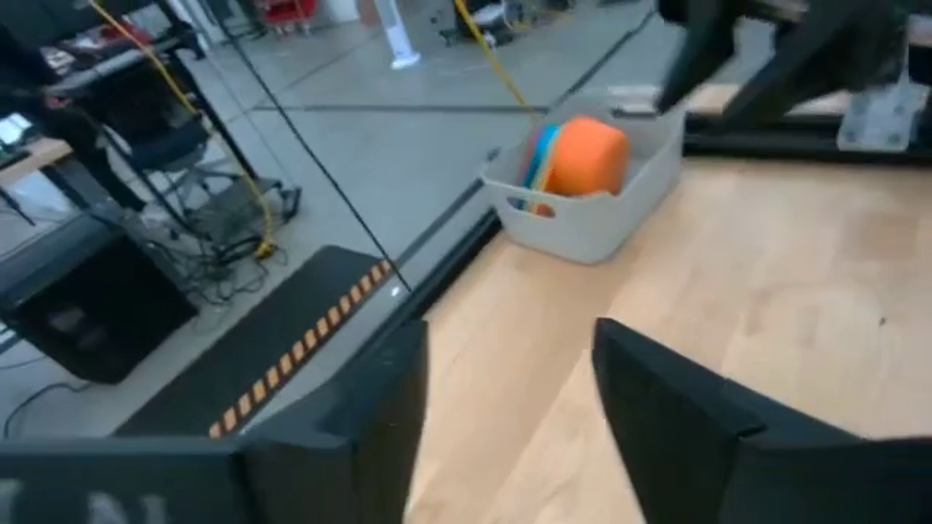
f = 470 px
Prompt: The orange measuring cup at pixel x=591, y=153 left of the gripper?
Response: No

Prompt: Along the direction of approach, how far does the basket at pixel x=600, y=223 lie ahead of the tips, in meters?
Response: To be level with the basket at pixel x=600, y=223, the gripper must still advance 0.307 m.

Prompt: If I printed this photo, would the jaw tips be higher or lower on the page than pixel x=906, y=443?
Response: In the photo, the jaw tips appear higher than pixel x=906, y=443.

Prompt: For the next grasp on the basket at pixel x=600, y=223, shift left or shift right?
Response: Horizontally, the basket at pixel x=600, y=223 is offset from the gripper to the right.

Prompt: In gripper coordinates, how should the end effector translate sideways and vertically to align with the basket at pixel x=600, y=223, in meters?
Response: To line the gripper up with the basket at pixel x=600, y=223 in its own frame, it should move 0.104 m to the right and 0.050 m down.

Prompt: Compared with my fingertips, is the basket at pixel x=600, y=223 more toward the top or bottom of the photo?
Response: The basket at pixel x=600, y=223 is nearer the top of the photo than the fingertips.

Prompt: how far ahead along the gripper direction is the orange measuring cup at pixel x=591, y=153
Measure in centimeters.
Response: Ignoring sideways offset, the orange measuring cup at pixel x=591, y=153 is ahead of the fingertips along the gripper's axis by 34.9 cm.

